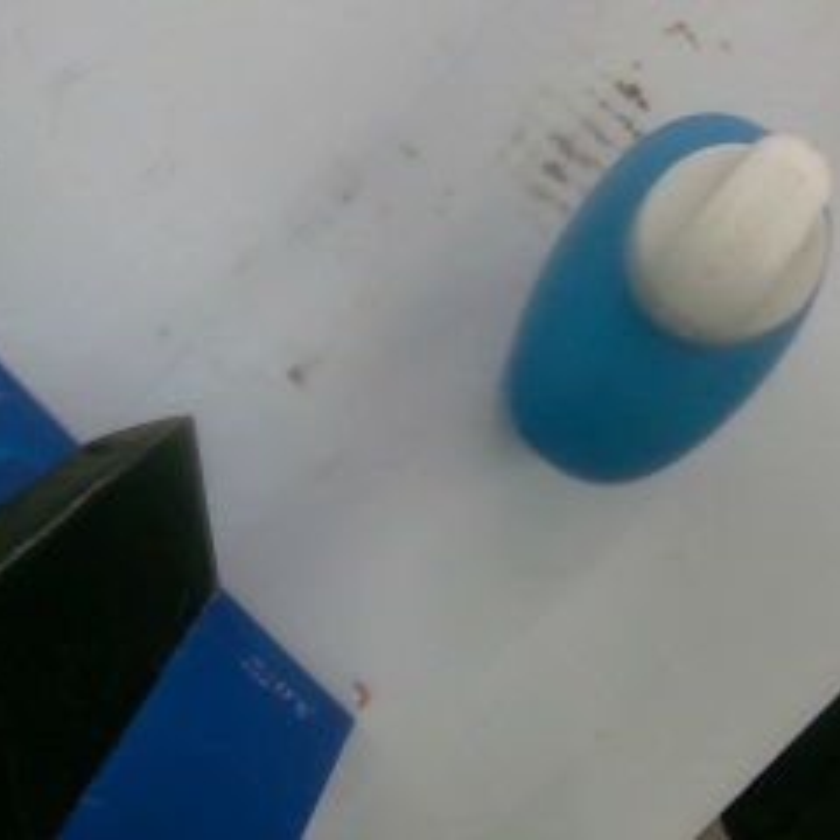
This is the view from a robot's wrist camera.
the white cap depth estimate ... 12 centimetres
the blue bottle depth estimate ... 13 centimetres
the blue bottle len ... 8 centimetres
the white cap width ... 3 centimetres
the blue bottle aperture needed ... 5 centimetres
